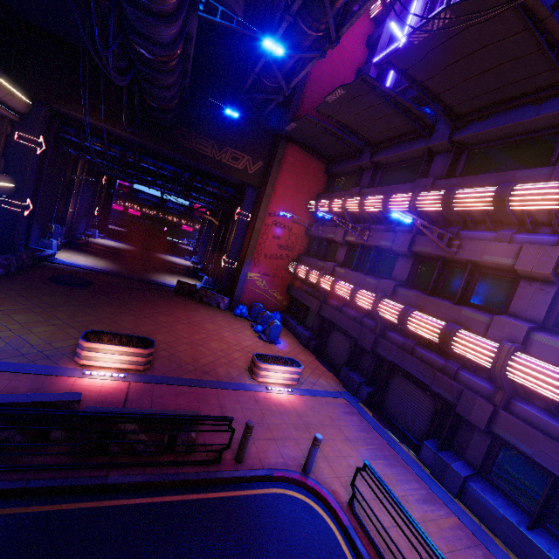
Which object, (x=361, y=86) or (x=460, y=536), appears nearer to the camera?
(x=460, y=536)

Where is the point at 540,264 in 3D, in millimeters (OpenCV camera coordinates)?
(7186, -421, 7703)

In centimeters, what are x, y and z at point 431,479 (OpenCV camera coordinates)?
(475, 625, 871)

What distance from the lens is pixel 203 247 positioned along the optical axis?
123 feet

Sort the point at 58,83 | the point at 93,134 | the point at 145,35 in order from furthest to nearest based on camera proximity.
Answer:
the point at 93,134 → the point at 58,83 → the point at 145,35

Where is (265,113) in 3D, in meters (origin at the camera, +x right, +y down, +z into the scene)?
(-0.94, -11.56, 19.42)

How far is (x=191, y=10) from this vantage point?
365 inches

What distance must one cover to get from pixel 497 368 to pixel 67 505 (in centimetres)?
1033

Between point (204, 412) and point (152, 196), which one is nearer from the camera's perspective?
point (204, 412)

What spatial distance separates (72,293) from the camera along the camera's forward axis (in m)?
14.4

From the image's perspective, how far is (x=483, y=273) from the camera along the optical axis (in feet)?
32.1

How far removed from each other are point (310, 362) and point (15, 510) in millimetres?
12259

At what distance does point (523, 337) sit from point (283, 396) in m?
7.88

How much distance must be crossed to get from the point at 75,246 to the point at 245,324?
60.5 feet

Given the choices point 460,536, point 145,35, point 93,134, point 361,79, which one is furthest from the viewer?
point 93,134

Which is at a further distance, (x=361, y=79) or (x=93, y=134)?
(x=93, y=134)

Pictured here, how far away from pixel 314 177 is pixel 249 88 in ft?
22.9

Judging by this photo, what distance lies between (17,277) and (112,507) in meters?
14.2

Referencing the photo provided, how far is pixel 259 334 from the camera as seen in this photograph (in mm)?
16906

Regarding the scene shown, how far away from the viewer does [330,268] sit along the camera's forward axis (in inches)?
663

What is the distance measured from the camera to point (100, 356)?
8969 mm

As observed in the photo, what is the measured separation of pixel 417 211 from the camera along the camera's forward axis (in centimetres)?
1175

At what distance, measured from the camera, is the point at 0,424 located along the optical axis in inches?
220
